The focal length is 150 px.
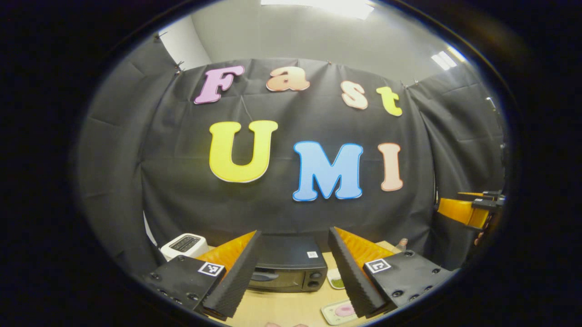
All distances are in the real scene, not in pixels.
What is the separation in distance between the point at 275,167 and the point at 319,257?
0.464 m

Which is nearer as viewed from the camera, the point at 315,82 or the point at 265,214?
the point at 265,214

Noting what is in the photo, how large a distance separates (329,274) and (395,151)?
0.834m

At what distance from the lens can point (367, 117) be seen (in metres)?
0.715

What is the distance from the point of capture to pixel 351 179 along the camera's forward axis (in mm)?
680

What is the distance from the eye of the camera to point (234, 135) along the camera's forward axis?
65.4cm

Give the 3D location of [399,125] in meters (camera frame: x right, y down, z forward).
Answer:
(0.714, -0.306, 0.729)

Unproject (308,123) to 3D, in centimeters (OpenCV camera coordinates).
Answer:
(8.5, -23.9, 68.7)

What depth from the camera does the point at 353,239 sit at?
11.6 centimetres

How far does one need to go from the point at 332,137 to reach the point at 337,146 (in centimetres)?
5.6

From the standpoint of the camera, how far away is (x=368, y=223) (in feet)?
2.209

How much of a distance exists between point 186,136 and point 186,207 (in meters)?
0.437

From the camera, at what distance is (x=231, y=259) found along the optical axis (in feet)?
0.279

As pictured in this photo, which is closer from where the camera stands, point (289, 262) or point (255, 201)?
point (289, 262)

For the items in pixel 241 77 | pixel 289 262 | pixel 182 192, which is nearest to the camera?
pixel 289 262

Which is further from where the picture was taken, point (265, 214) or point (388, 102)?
point (388, 102)

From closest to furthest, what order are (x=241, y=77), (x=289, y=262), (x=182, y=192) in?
(x=289, y=262)
(x=182, y=192)
(x=241, y=77)

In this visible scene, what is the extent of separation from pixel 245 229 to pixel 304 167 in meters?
0.448

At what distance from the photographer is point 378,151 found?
70.3 centimetres

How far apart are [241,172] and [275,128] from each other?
0.917ft

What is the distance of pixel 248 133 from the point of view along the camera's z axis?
66.2 centimetres

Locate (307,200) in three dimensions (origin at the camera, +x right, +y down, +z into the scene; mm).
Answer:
(74, 181, 659)

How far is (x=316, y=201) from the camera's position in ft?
2.170
